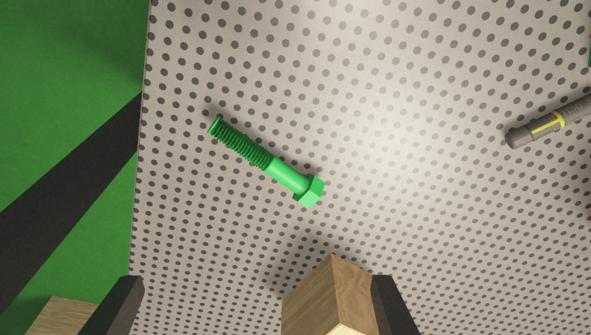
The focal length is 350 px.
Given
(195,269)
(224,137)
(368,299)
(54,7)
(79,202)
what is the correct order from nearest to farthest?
(224,137), (368,299), (195,269), (79,202), (54,7)

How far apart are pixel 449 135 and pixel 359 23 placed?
8.5 centimetres

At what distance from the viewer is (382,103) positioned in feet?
0.635

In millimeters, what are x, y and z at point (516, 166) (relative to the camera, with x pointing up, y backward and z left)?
(1, -215, -137)

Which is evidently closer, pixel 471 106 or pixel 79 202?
pixel 471 106

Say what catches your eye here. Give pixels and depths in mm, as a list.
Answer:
- block [331,301]: 219 mm
- bolt [269,163]: 197 mm

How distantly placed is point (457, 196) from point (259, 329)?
0.644ft

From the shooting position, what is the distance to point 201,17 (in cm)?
17.0

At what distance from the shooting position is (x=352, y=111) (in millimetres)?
196

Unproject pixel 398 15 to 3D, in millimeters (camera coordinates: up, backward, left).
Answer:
(75, -170, -51)

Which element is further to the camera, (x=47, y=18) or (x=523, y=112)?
(x=47, y=18)

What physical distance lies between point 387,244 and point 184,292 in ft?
0.532

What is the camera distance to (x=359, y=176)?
218mm

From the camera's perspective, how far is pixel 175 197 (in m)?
0.226

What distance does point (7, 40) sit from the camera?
1.017 m

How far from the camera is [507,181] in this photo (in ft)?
0.725

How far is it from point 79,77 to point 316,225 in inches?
44.35

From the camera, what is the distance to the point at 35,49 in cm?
103.1
